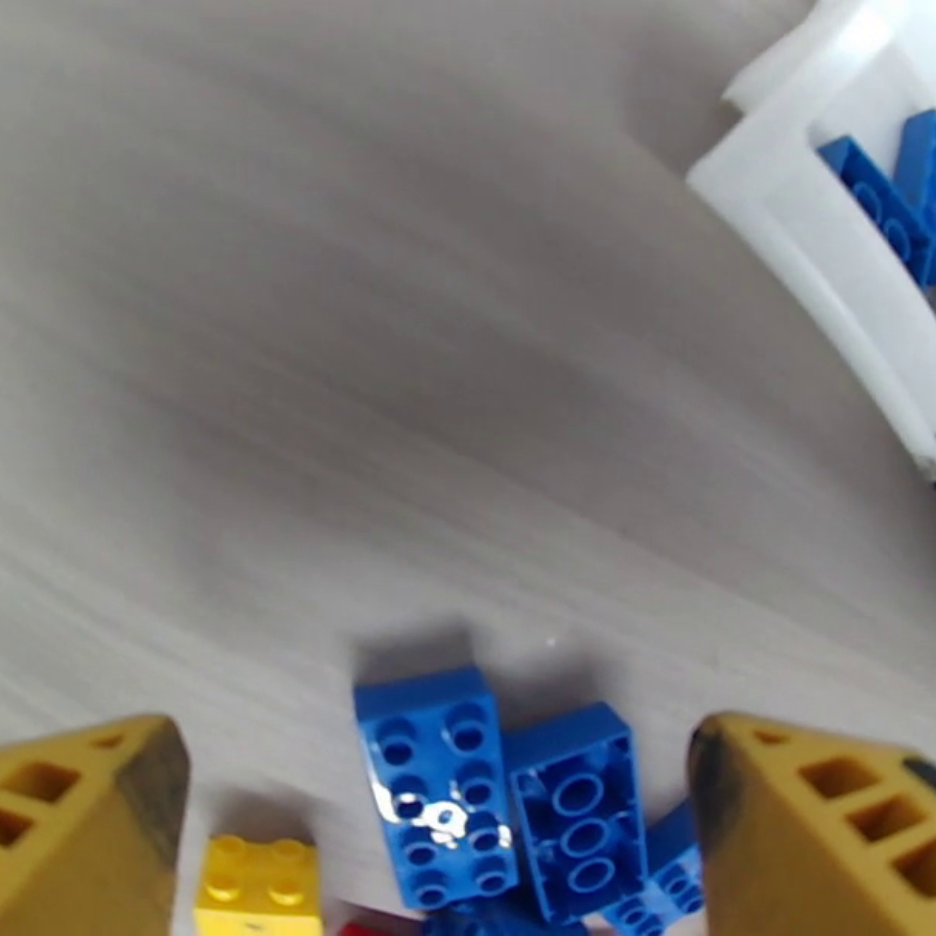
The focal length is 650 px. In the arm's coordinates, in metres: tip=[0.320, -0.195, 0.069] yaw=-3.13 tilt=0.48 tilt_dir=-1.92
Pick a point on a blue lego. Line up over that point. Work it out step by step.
Blue lego: at (431, 739)
Going straight down, the gripper lands at: (388, 642)
Offset right in the image ≈ 0.007 m
Offset up in the image ≈ -0.018 m
Image right, in the arm's axes = (cos(yaw), sin(yaw)) = (cos(-3.13), sin(-3.13)) = (-1.000, -0.012)
Image up, in the arm's axes = (-sin(yaw), cos(yaw)) = (0.012, -1.000)
Move = offset right × image right + offset up × image up = 0.007 × (-1.000, -0.012) + (-0.018) × (0.012, -1.000) = (-0.007, 0.018) m
Goal = tip + move = (0.320, -0.195) + (-0.007, 0.018) = (0.313, -0.177) m
Length of the move = √((-0.007)² + 0.018²) = 0.019 m
Lined up already (within 0.02 m)? 0.019 < 0.02, so yes
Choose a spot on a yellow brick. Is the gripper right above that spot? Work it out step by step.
Yellow brick: at (256, 889)
Going straight down, the gripper lands at: (388, 642)
Offset right in the image ≈ -0.037 m
Offset up in the image ≈ -0.061 m
Image right, in the arm's axes = (cos(yaw), sin(yaw)) = (cos(-3.13), sin(-3.13)) = (-1.000, -0.012)
Image up, in the arm's axes = (-sin(yaw), cos(yaw)) = (0.012, -1.000)
Move = offset right × image right + offset up × image up = -0.037 × (-1.000, -0.012) + (-0.061) × (0.012, -1.000) = (0.036, 0.061) m
Goal = tip + move = (0.320, -0.195) + (0.036, 0.061) = (0.356, -0.134) m
Length of the move = √(0.036² + 0.061²) = 0.071 m
Lined up (within 0.02 m)? 0.071 ≥ 0.02, so no
